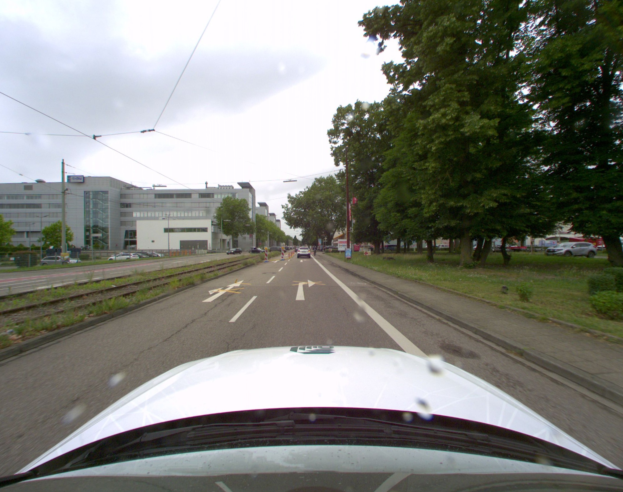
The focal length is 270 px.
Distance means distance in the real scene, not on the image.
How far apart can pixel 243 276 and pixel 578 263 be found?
2263 centimetres

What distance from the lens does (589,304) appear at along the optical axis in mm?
5584

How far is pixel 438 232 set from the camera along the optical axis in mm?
17617

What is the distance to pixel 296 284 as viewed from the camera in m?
11.1

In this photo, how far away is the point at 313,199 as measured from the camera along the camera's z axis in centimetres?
7112

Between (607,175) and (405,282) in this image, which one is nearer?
(405,282)

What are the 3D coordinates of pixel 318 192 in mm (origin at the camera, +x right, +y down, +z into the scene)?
(1871, -14392, 72772)

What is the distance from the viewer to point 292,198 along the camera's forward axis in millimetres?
73897

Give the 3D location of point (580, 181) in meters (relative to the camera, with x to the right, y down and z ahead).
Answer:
(14.21, -3.39, 14.36)

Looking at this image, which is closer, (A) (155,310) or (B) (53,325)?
(B) (53,325)

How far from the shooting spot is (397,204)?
71.3 feet

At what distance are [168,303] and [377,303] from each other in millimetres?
5979

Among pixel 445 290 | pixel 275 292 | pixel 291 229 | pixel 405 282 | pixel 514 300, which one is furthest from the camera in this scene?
pixel 291 229

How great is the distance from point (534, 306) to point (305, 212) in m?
67.5

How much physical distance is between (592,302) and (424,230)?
1375 centimetres

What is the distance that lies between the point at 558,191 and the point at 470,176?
4285 mm

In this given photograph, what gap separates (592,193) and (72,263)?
4211 centimetres

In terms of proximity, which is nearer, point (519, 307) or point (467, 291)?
point (519, 307)

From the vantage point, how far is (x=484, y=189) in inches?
672

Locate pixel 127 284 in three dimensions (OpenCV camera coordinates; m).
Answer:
(-8.85, 1.81, 12.76)

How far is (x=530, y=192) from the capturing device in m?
15.8

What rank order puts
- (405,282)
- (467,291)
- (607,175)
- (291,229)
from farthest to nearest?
(291,229)
(607,175)
(405,282)
(467,291)

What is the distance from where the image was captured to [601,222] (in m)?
13.0
